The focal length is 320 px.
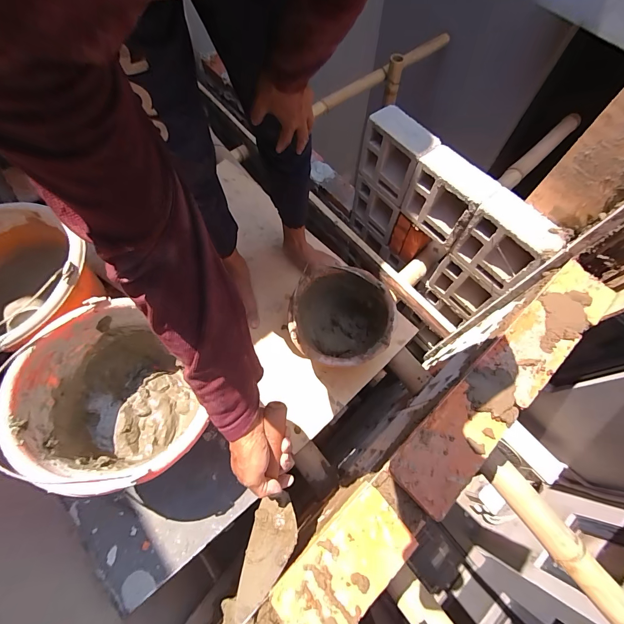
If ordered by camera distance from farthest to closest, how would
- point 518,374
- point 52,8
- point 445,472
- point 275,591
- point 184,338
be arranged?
point 518,374, point 445,472, point 275,591, point 184,338, point 52,8

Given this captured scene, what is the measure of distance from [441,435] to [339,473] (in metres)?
0.385

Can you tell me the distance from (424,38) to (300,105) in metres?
1.654

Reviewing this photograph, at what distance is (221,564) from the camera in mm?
787

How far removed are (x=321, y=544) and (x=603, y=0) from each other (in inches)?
65.03

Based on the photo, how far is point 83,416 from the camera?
49.3cm

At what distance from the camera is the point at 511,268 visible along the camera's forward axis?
0.779 metres

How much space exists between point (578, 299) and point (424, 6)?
1.845 m

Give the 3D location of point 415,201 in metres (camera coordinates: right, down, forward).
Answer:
(0.308, -0.328, 0.914)

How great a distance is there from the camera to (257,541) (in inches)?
19.44

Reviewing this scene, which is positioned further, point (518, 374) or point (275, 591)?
point (518, 374)

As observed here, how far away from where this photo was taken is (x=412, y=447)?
0.490 metres

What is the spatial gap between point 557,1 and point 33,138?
64.95 inches

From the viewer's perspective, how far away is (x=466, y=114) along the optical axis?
1.672 m

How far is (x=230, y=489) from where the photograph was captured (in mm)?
527

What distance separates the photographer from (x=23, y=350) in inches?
16.48

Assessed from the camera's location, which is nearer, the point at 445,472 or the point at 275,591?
the point at 275,591

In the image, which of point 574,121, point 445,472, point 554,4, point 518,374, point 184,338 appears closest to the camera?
point 184,338

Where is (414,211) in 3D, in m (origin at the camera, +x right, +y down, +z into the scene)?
(0.313, -0.307, 0.945)

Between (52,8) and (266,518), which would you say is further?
(266,518)

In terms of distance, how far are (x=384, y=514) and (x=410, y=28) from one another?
220.3 cm

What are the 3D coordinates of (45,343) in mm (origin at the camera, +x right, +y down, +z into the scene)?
(-344, 39, 436)

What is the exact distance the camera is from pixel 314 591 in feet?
1.396
